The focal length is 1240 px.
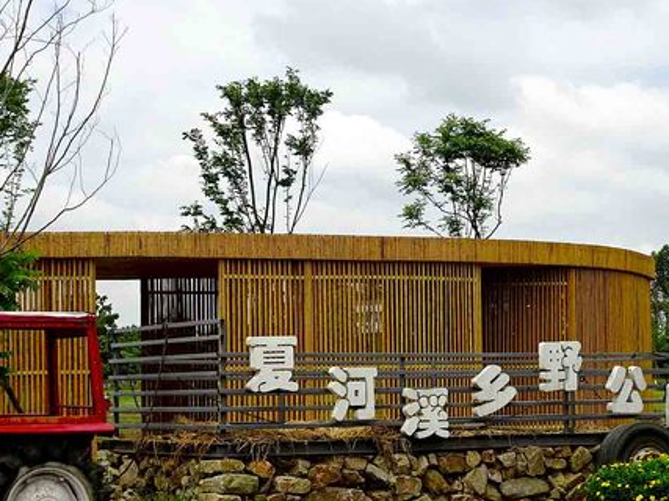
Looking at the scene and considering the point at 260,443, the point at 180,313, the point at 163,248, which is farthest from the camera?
the point at 180,313

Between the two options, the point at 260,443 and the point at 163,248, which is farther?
the point at 163,248

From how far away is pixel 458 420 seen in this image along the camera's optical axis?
1274 centimetres

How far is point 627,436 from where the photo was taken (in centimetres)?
1295

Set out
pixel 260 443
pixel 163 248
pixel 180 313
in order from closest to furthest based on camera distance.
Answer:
1. pixel 260 443
2. pixel 163 248
3. pixel 180 313

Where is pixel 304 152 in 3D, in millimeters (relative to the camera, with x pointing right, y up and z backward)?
(-851, 2822, -35938)

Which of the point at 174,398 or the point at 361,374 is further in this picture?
the point at 174,398

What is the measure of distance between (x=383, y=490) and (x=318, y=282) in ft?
12.5

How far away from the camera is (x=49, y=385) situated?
9844 millimetres

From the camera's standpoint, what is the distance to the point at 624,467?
11479mm

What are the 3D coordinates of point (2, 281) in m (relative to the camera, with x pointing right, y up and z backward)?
(-2.81, -0.26, -10.63)

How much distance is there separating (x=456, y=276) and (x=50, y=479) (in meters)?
8.00

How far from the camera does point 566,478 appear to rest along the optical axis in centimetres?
1308

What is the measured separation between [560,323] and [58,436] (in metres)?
9.32

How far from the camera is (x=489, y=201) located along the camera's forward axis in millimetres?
37758

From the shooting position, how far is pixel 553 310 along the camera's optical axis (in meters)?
17.0

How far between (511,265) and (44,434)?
340 inches

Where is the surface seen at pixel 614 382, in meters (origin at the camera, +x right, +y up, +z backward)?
(3.09, -1.46, -13.57)

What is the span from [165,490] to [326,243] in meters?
4.41

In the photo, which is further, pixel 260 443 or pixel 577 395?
pixel 577 395

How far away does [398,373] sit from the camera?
1274 centimetres

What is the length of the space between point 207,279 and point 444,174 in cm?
2039

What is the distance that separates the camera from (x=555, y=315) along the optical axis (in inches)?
669
